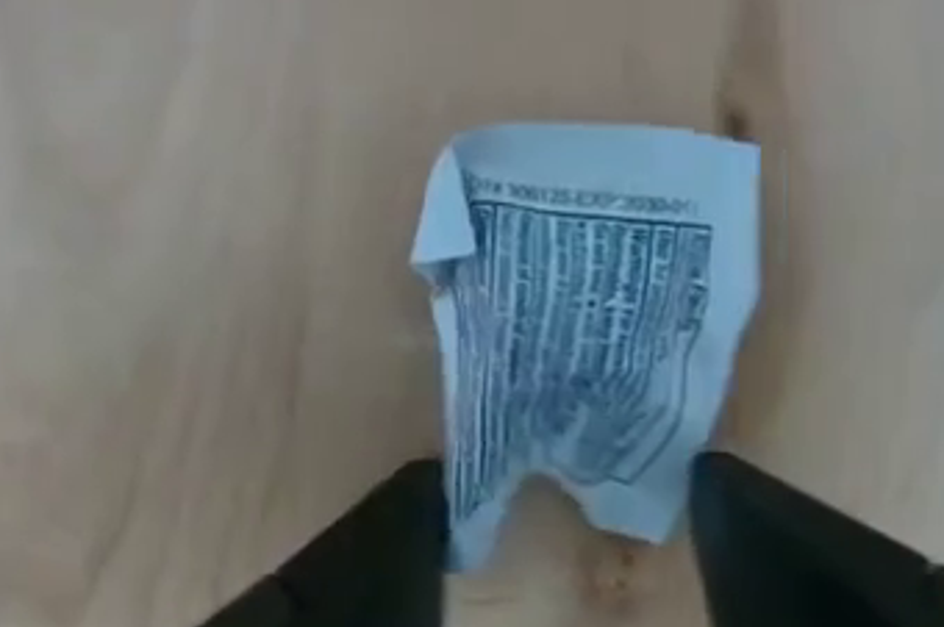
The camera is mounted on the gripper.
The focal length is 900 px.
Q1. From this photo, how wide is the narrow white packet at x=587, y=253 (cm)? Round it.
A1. My estimate is 3 centimetres.

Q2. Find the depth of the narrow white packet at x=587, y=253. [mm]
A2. The narrow white packet at x=587, y=253 sits about 93 millimetres away.

